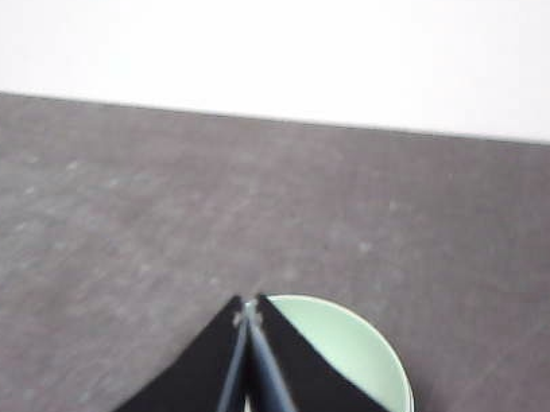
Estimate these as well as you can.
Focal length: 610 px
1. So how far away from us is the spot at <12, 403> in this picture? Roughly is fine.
19 in
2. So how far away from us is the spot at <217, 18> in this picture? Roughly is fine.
33 in
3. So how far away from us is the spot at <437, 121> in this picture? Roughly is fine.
33 in
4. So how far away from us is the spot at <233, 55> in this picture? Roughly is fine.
34 in
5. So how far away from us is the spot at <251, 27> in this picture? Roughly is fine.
33 in
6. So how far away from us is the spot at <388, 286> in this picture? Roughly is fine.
23 in
